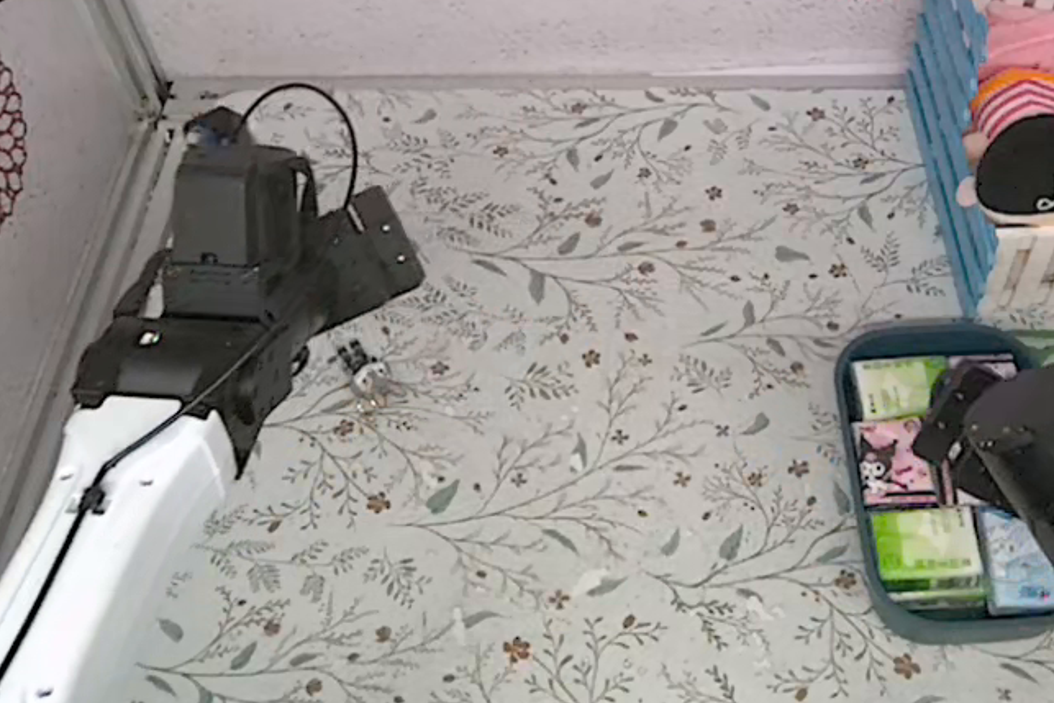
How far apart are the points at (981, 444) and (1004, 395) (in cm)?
2.8
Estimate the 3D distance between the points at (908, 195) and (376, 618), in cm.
59.9
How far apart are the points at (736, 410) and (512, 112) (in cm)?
40.1
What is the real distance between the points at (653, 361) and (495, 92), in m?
0.361
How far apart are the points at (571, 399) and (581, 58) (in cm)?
40.2
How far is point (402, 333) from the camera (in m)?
1.055
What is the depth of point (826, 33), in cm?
124.7
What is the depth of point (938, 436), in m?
0.723
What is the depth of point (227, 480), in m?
0.546
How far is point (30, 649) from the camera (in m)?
0.448
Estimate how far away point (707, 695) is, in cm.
86.1
